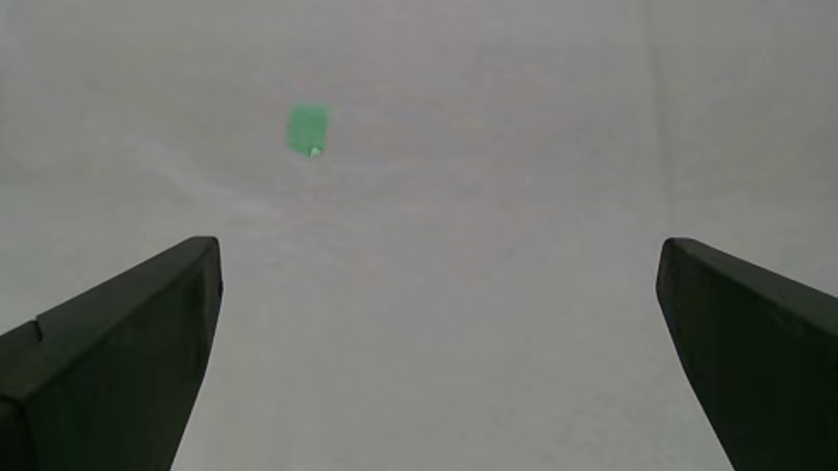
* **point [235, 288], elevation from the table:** 0.00m
